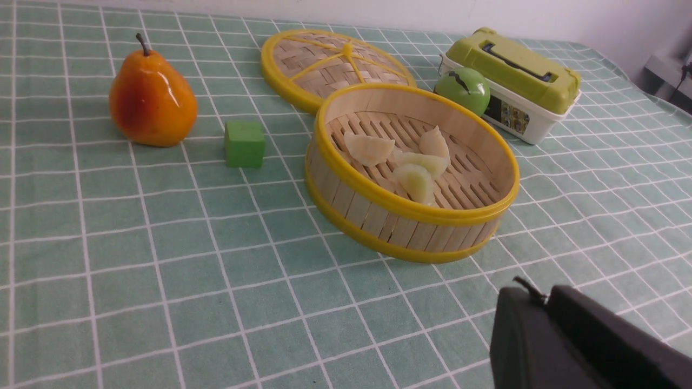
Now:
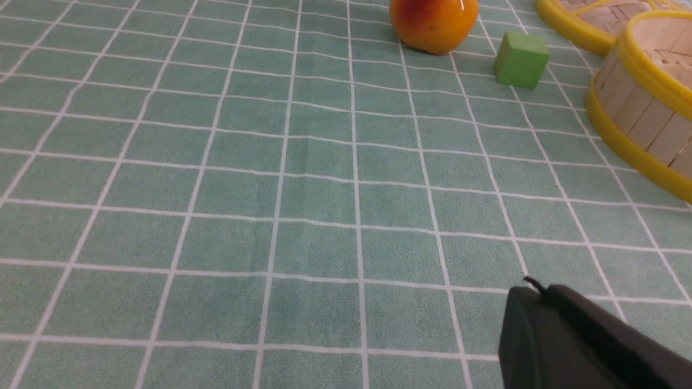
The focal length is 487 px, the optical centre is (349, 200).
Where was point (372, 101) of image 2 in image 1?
[104, 218]
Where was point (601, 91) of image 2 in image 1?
[309, 168]
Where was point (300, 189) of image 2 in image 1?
[34, 344]
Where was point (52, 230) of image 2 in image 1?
out of view
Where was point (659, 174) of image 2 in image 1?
[355, 234]
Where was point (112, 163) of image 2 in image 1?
out of view
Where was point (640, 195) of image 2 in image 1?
[343, 256]
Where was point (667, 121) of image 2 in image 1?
[350, 199]
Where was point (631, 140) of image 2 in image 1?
[332, 210]
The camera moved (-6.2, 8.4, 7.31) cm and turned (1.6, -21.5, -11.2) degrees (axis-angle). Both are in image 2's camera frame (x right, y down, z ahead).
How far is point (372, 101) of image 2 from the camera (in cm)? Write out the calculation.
Match in image 1: (104, 218)
Lens distortion: small
With the camera's turn undone = (104, 218) rotated by (-1.6, 21.5, 11.2) degrees = (303, 203)
Parallax in y = 203 - 101 = 102 px
Pixels from centre = 203 - 200 = 3 px
Depth = (focal length * move down - pixels from centre * move ahead) / parallax = (487 * 8.4 - 3 * 7.31) / 102 = (4090.8 - 21.93) / 102 = 4068.87 / 102 = 39.9 cm
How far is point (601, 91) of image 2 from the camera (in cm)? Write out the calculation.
Match in image 1: (309, 168)
Lens distortion: small
With the camera's turn undone = (309, 168) rotated by (-1.6, 21.5, 11.2) degrees = (501, 192)
Parallax in y = 192 - 91 = 101 px
Pixels from centre = 192 - 200 = -8 px
Depth = (focal length * move down - pixels from centre * move ahead) / parallax = (487 * 8.4 - (-8) * 7.31) / 101 = (4090.8 - (-58.48)) / 101 = 4149.28 / 101 = 41.1 cm
